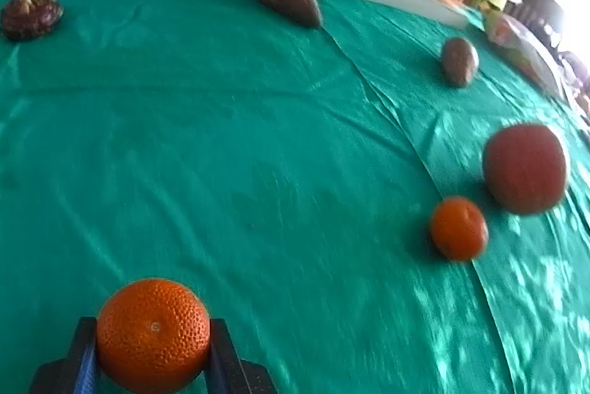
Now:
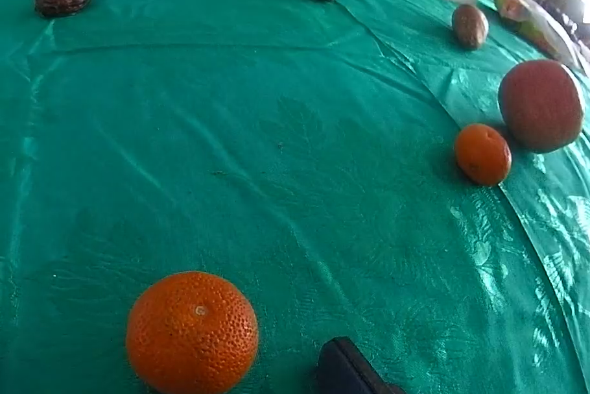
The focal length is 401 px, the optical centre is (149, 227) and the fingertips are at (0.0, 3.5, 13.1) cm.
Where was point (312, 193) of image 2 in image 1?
[279, 284]
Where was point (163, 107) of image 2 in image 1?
[131, 174]
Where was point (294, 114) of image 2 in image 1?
[268, 184]
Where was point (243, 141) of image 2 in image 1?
[213, 221]
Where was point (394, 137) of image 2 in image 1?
[370, 209]
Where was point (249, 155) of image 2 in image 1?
[218, 239]
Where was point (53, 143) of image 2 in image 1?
[14, 216]
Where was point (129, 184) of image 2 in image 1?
[93, 274]
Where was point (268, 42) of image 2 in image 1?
[248, 85]
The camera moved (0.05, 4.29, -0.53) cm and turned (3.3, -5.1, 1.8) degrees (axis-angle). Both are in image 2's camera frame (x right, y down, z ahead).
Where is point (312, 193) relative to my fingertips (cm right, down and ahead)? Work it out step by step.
Same point in image 1: (279, 284)
Lens distortion: small
Without the rotation = (279, 284) rotated by (-3.3, 5.1, -1.8) degrees = (323, 305)
Disparity in y = 305 - 193 = 112 px
Pixels from centre = 305 - 227 = 78 px
Depth = (focal length * move down - pixels from centre * move ahead) / disparity = (401 * 4.29 - 78 * (-0.53)) / 112 = (1720.29 - (-41.34)) / 112 = 1761.63 / 112 = 15.7 cm
Right of the camera ≈ 6.8 cm
Down from the camera ≈ -1.4 cm
Offset = (right, down, depth) - fingertips = (6.8, -1.4, 15.7) - (0.0, 3.5, 13.1) = (6.8, -4.9, 2.6) cm
If I closed now, would that point be between the fingertips? no
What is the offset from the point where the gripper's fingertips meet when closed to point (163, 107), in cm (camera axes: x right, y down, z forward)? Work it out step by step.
Same point in image 1: (131, 174)
Lens distortion: small
Without the rotation = (131, 174) rotated by (-3.3, 5.1, -1.8) degrees = (165, 197)
Disparity in y = 197 - 107 = 90 px
Pixels from centre = 197 - 227 = -30 px
Depth = (focal length * move down - pixels from centre * move ahead) / disparity = (401 * 4.29 - (-30) * (-0.53)) / 90 = (1720.29 - 15.9) / 90 = 1704.39 / 90 = 18.9 cm
Right of the camera = (x - centre x) * depth / focal length = (163 - 149) * 18.9 / 401 = 0.7 cm
Down from the camera = (y - centre y) * depth / focal length = (107 - 227) * 18.9 / 401 = -5.7 cm
Offset = (right, down, depth) - fingertips = (0.7, -5.7, 18.9) - (0.0, 3.5, 13.1) = (0.7, -9.2, 5.8) cm
If I closed now, would that point be between the fingertips? no
